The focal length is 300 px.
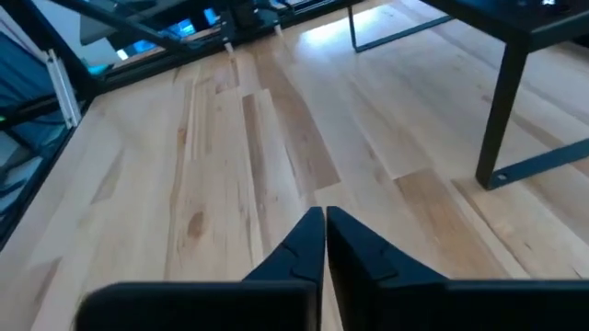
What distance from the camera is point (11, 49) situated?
2365 mm

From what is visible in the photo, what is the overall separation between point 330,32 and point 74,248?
1.652ft

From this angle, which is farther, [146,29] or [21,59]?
[21,59]

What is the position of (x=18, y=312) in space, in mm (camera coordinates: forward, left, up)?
(281, 267, -138)

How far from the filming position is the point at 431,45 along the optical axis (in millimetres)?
431

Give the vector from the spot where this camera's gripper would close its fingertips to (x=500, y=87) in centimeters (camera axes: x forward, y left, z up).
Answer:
(7.8, -11.5, 6.8)

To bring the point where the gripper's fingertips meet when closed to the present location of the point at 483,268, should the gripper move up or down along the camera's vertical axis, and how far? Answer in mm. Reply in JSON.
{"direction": "down", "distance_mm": 53}

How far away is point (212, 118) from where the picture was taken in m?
0.444

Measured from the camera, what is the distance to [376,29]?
0.508 m

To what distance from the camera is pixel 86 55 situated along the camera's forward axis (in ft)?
2.361

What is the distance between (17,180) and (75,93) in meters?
2.235

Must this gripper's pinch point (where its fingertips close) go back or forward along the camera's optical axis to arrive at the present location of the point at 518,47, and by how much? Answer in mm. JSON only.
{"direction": "forward", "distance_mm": 52}

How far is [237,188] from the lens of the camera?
32.4cm

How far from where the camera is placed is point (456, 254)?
21.9cm

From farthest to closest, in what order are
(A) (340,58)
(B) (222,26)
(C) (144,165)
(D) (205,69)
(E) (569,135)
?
(B) (222,26) > (D) (205,69) > (A) (340,58) > (C) (144,165) > (E) (569,135)

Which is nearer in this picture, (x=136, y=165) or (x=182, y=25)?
(x=136, y=165)

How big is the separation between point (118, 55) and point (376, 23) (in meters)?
0.661

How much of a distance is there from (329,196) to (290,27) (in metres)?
0.462

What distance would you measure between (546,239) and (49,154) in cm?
65.8

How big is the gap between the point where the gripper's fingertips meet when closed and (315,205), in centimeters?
17.5

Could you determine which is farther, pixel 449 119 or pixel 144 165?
pixel 144 165

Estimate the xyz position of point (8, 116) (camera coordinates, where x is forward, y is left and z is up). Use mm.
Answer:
(621, 612, 105)

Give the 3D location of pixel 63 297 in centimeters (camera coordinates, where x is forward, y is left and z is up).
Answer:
(28.0, 22.5, -12.4)

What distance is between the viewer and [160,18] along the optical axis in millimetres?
800

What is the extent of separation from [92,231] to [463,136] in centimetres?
41.2

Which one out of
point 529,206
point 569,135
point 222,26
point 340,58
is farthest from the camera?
point 222,26

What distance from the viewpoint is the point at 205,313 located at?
0.035m
